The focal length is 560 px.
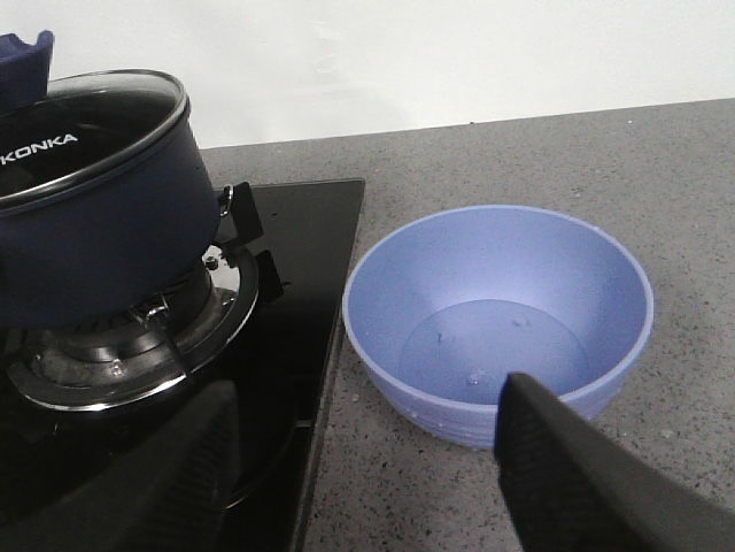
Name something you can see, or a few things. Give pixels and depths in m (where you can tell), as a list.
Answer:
- glass lid (86, 127)
- grey counter (551, 162): 0.503 m
- light blue bowl (500, 316): 0.351 m

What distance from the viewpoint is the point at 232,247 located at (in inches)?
17.44

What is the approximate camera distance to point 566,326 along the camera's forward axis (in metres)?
0.329

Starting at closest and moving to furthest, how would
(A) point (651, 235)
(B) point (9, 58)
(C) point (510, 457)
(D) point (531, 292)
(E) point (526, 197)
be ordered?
1. (C) point (510, 457)
2. (B) point (9, 58)
3. (D) point (531, 292)
4. (A) point (651, 235)
5. (E) point (526, 197)

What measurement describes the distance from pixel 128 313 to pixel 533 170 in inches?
13.68

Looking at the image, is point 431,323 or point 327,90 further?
point 327,90

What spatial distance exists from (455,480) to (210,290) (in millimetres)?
218

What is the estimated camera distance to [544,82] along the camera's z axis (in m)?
0.551

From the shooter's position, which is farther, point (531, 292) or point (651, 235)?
point (651, 235)

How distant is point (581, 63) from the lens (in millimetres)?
538

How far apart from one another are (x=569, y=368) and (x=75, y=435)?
28.9cm

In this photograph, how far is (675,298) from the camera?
0.357 metres

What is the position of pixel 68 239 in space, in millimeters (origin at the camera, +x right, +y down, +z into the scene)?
(-151, -12, 282)

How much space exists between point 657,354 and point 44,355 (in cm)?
38.5

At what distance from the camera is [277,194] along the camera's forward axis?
524 millimetres

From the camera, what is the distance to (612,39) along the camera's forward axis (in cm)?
52.2

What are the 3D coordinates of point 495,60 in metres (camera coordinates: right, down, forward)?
(0.119, -0.195, 0.542)

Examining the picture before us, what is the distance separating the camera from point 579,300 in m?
0.320
